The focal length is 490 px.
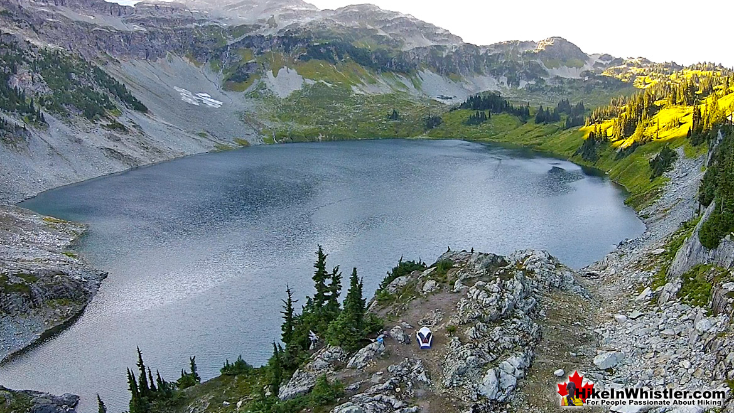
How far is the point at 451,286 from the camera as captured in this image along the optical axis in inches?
1832

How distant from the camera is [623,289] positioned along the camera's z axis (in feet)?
164

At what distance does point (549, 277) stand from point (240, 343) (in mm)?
35216

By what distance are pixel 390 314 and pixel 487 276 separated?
34.1 ft

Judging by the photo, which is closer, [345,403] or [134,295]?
[345,403]

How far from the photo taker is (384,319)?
137ft

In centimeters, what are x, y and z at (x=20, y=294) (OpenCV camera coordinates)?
(-4556, 1151, 6500)

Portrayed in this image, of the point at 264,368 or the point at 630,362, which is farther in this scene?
the point at 264,368

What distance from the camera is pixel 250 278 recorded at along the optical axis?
7419cm

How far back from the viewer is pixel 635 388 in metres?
29.2

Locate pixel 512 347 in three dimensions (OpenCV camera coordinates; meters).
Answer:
(10.43, 10.09, 35.41)

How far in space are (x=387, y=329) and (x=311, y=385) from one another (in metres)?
7.62

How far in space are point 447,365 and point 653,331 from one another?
1597 centimetres

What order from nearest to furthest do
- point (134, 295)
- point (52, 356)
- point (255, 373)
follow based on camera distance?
point (255, 373)
point (52, 356)
point (134, 295)

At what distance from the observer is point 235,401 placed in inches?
1692

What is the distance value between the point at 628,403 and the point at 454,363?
10.3 metres

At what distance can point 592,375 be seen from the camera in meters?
32.1

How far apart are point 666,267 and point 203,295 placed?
5709 centimetres

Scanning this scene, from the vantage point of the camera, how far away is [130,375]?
45.2 metres

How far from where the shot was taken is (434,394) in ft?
101

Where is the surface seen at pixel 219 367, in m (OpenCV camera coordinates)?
(-16.07, 17.54, 53.84)

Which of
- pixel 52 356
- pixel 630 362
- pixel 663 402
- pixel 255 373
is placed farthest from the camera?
pixel 52 356

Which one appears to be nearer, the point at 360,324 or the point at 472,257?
the point at 360,324
